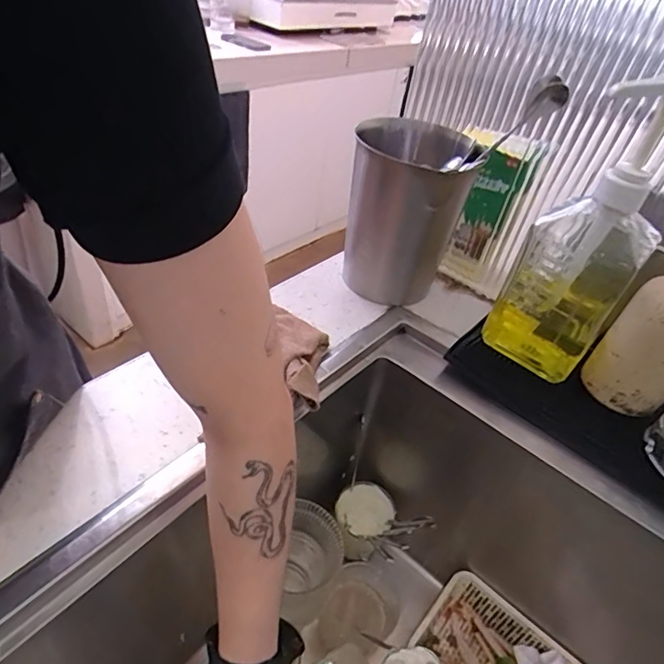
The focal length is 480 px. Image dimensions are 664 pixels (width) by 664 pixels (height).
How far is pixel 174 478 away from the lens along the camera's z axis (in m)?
0.38

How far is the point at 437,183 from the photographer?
473 millimetres

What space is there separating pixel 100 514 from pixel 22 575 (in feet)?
0.18

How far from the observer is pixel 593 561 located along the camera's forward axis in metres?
0.51

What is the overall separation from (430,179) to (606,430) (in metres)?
0.30

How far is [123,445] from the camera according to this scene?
391mm

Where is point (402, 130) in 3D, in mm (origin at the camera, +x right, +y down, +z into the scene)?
(78, -224, 538)

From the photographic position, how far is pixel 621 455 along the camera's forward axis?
454mm

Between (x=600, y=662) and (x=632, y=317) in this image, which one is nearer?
(x=632, y=317)

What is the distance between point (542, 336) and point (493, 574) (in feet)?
0.95

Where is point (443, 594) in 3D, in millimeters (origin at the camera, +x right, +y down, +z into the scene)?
(137, 322, 592)

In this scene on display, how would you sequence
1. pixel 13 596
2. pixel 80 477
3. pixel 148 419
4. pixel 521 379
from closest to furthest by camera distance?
pixel 13 596, pixel 80 477, pixel 148 419, pixel 521 379

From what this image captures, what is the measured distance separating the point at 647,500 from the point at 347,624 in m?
0.35

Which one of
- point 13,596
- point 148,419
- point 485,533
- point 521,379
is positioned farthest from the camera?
point 485,533

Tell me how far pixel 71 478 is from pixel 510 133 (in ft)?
1.77

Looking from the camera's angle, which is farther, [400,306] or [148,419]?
[400,306]

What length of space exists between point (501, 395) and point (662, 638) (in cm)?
29.2

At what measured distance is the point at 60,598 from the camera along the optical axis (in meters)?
0.31

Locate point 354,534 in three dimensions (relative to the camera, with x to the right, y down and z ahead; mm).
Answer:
(27, 244, 582)

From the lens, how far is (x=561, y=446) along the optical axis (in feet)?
1.55

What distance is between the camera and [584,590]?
0.53m

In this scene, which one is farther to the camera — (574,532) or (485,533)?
(485,533)

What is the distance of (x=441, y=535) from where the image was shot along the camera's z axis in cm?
60.7
